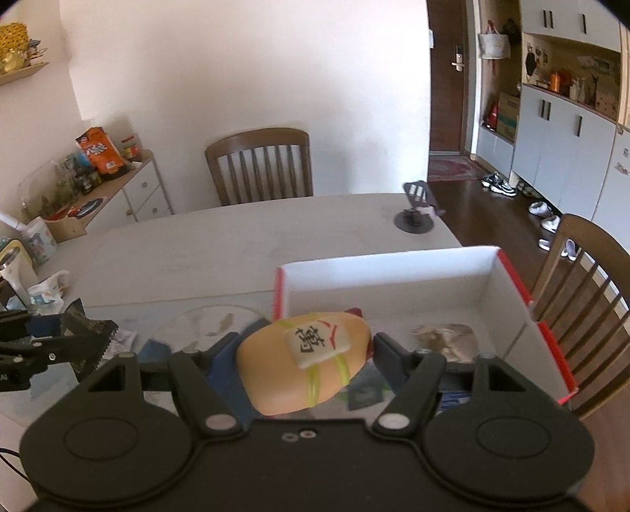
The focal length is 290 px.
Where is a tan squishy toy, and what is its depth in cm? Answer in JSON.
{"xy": [298, 361], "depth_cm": 11.1}
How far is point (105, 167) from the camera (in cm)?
96.6
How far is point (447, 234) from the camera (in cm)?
51.4
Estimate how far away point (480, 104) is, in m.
2.221
